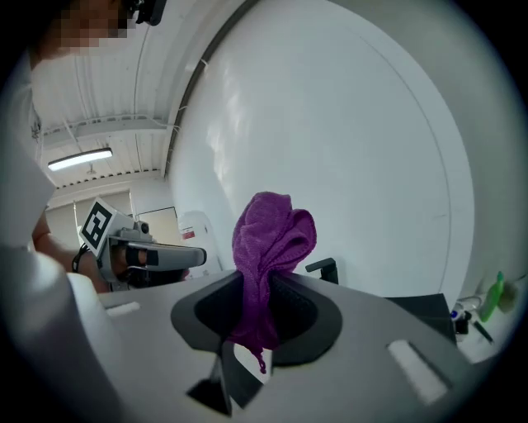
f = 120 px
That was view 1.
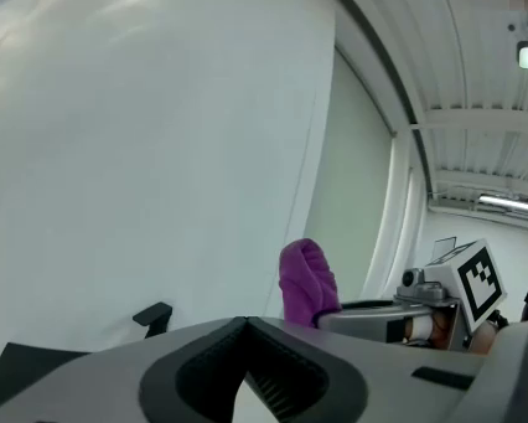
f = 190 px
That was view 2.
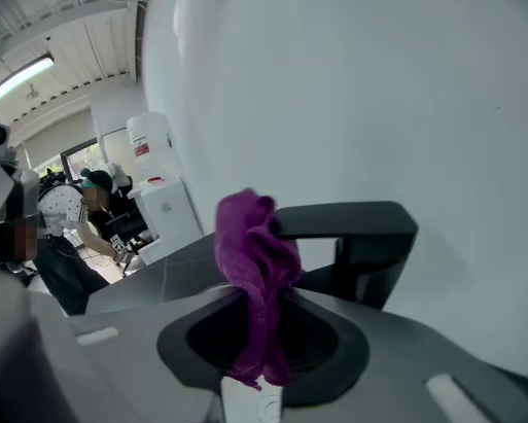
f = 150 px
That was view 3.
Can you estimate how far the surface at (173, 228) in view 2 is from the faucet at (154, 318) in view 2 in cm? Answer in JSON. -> {"estimate_cm": 21.5}
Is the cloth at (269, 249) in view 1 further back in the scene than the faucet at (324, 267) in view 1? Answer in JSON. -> {"estimate": false}
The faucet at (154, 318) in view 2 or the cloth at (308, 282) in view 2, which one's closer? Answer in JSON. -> {"estimate": "cloth"}
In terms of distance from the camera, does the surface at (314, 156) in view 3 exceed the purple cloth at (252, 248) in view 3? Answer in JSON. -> {"estimate": true}
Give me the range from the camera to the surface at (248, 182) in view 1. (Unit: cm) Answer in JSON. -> {"estimate_cm": 66.5}
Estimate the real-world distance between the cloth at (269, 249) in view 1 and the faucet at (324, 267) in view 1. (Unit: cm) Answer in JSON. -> {"estimate_cm": 36.4}
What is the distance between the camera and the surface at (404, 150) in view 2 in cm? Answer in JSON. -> {"estimate_cm": 203.4}
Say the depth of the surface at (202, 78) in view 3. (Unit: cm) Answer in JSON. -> {"estimate_cm": 30.1}
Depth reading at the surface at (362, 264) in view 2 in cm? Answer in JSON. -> {"estimate_cm": 178.6}
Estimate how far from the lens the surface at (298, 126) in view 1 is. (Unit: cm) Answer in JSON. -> {"estimate_cm": 41.2}
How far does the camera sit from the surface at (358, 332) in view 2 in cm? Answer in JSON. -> {"estimate_cm": 13.5}
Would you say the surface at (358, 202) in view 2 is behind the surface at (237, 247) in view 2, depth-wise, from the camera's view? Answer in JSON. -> {"estimate": true}
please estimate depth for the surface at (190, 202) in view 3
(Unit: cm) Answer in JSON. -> {"estimate_cm": 108.2}
